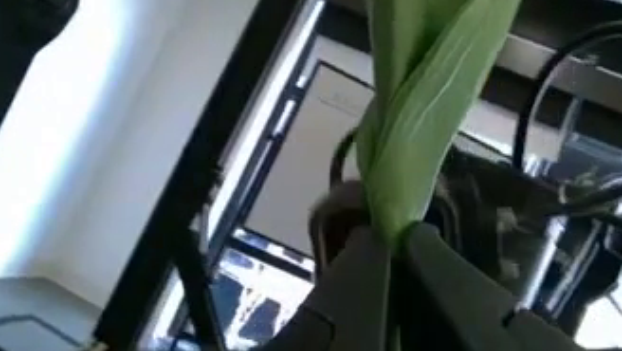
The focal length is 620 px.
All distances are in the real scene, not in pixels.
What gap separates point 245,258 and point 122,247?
0.808m

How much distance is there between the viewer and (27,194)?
3.309m

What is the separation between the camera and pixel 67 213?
370.0 cm

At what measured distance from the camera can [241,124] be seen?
602mm

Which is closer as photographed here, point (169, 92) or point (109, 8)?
point (109, 8)

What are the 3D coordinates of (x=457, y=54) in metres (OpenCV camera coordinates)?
(0.026, -0.021, 0.105)

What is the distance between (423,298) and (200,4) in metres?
3.809

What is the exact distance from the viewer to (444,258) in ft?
0.300

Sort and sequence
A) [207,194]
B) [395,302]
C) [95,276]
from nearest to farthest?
[395,302] < [207,194] < [95,276]

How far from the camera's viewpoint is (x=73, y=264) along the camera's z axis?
3.669 meters

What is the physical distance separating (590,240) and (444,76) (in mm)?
340

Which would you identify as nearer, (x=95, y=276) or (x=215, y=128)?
(x=215, y=128)

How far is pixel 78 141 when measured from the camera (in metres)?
3.459

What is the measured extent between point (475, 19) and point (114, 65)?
349.8 cm

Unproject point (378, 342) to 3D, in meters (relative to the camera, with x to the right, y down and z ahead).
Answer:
(0.007, 0.018, 0.067)

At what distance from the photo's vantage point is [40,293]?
3.690 meters

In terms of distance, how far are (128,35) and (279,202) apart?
1.245 meters

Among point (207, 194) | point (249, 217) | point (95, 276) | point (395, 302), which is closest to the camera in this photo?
point (395, 302)

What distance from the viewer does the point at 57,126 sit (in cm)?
324.0

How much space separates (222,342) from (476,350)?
21.13 inches

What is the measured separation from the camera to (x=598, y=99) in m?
3.203

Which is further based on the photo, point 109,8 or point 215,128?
point 109,8

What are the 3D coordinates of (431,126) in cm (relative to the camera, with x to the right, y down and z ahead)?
(2.1, -0.9, 10.5)
